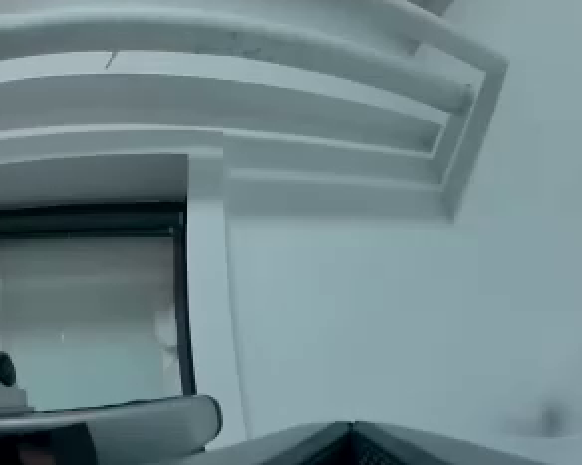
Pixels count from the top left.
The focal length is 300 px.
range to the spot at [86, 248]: 1.03 meters
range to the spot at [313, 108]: 1.10 meters
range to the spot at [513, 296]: 0.85 meters
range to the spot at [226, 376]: 0.70 meters
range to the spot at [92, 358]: 0.90 meters
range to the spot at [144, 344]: 0.96 meters
